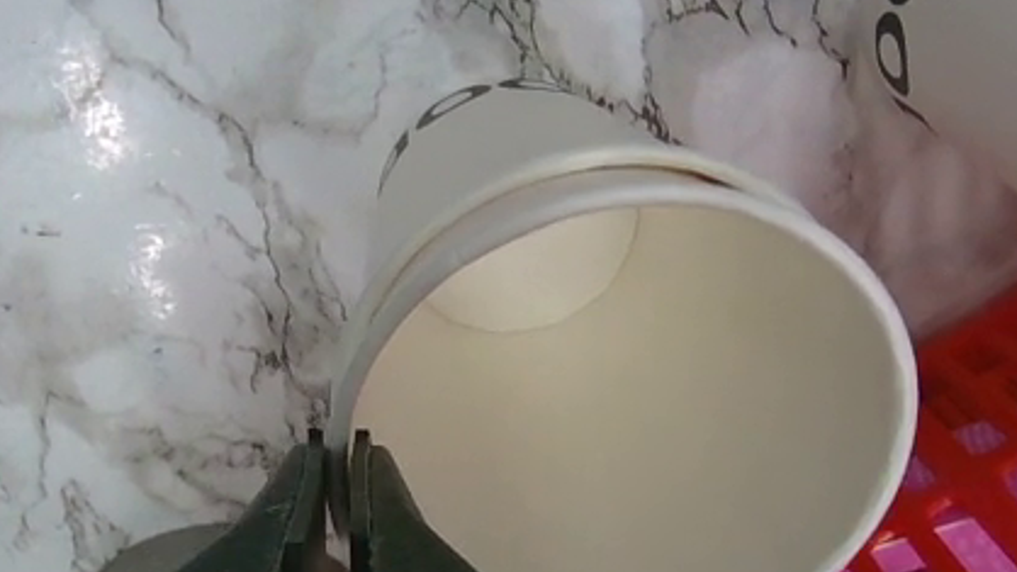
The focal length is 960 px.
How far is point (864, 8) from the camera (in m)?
0.23
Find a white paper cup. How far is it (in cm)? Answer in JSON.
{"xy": [628, 378], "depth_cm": 19.9}
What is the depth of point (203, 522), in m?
0.30
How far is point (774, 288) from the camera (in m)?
0.16
